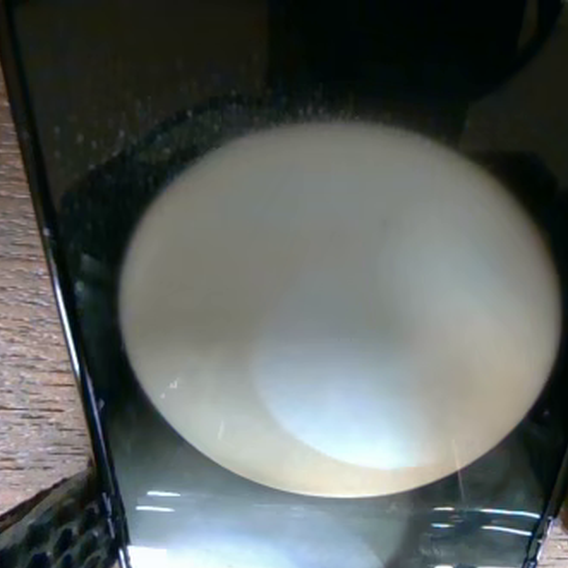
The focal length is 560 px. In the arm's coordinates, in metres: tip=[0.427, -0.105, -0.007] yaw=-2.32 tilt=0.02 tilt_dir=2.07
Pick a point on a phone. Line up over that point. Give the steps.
Phone: at (555, 86)
Spot straight below the gripper: (354, 507)
Offset right in the picture ≈ 0.024 m
Offset up in the picture ≈ 0.067 m
Picture right, in the arm's axes = (cos(yaw), sin(yaw)) = (cos(-2.32), sin(-2.32)) = (-0.681, -0.732)
Picture up, in the arm's axes = (-sin(yaw), cos(yaw)) = (0.732, -0.681)
Move = offset right × picture right + offset up × picture up = 0.024 × (-0.681, -0.732) + 0.067 × (0.732, -0.681) = (0.033, -0.063) m
Target = tip + move = (0.427, -0.105) + (0.033, -0.063) = (0.460, -0.168) m
Distance to move = √(0.033² + (-0.063)²) = 0.071 m
Lined up to begin with (within 0.02 m)? 0.071 ≥ 0.02, so no
